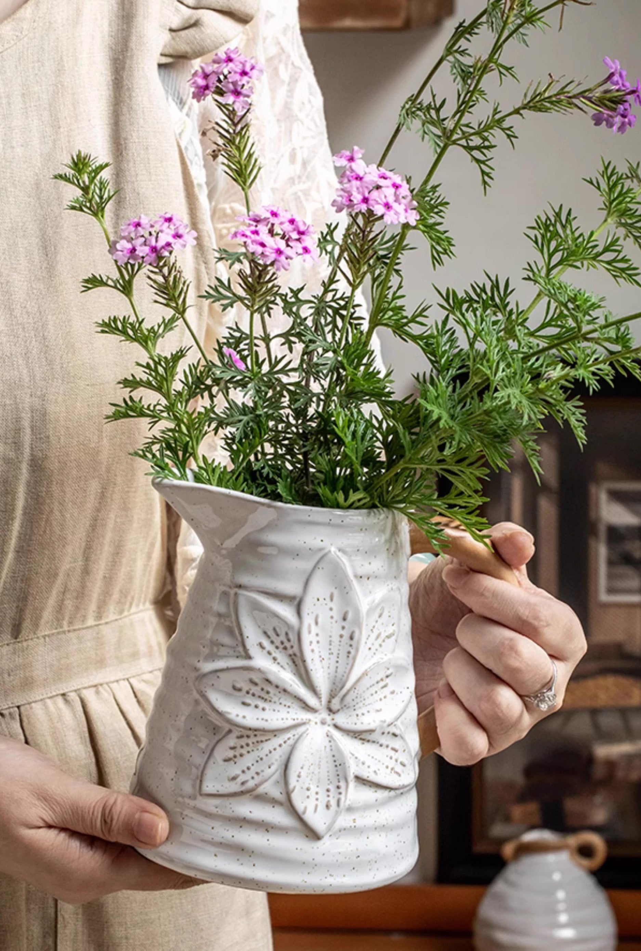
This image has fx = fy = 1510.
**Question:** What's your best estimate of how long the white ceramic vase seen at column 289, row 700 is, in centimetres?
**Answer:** Approx. 16cm

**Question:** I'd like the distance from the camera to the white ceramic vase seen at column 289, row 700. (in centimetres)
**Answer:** Approx. 64cm

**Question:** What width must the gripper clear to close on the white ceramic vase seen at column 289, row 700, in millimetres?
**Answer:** Approx. 110mm

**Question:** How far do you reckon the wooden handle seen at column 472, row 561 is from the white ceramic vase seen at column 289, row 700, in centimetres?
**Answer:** Approx. 13cm

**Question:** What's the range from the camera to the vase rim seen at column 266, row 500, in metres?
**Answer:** Approx. 0.63m

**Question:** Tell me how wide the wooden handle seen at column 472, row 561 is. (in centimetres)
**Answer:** Approx. 5cm

